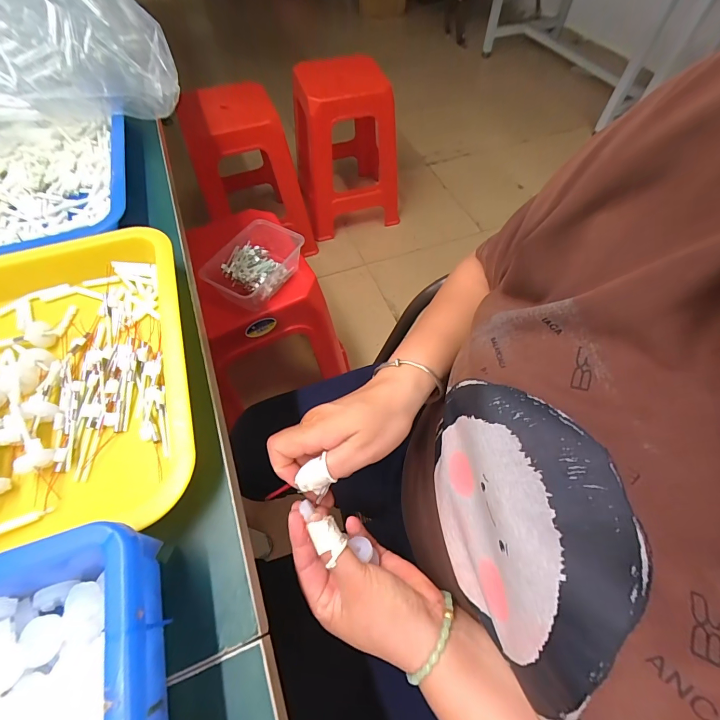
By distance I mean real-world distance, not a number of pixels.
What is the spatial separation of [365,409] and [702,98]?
0.843 feet

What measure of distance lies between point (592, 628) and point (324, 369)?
0.695m

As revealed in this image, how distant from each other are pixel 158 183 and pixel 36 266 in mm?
164

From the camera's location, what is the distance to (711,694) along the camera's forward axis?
0.137 m

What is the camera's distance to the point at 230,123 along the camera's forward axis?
1074mm

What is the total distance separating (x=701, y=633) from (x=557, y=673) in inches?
2.61

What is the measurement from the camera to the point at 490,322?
256mm

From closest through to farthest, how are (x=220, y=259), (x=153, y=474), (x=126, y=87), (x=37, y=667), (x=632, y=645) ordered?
1. (x=632, y=645)
2. (x=37, y=667)
3. (x=153, y=474)
4. (x=126, y=87)
5. (x=220, y=259)

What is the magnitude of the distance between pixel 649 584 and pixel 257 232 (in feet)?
2.276

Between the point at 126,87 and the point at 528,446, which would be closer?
the point at 528,446

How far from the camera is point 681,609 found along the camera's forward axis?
15.5 centimetres

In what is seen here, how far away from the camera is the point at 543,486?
0.677 feet

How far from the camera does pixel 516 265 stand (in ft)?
0.836

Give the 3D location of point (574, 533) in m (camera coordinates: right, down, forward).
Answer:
(0.113, 0.092, 0.189)

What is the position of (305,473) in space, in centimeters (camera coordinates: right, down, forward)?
(-4.2, 8.9, 28.0)

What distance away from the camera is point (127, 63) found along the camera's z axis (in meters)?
0.409

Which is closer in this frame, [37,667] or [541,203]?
[37,667]

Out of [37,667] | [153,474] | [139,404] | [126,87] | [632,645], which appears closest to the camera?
[632,645]

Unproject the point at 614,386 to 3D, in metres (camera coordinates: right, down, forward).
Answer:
(0.141, 0.015, 0.199)

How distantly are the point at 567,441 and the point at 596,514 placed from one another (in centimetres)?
3.9

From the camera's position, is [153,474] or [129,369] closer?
[153,474]

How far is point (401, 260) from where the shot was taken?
1.323 m

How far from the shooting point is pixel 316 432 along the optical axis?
0.279 metres
